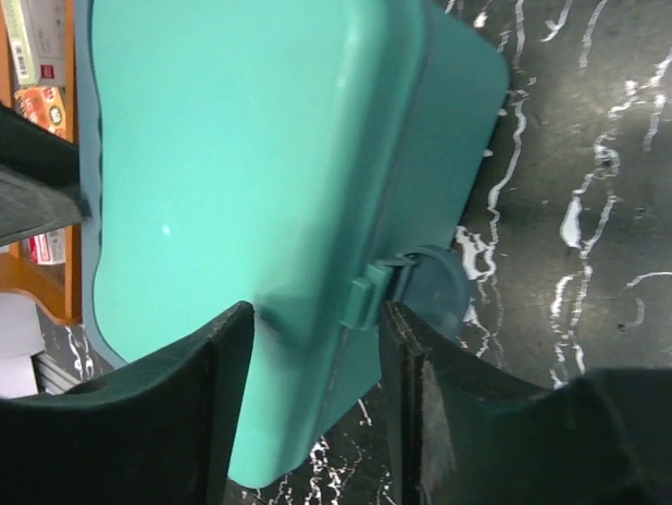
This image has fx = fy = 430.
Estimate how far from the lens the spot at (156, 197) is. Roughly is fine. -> 7in
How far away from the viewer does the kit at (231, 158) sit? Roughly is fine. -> 6in
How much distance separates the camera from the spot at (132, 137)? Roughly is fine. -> 7in
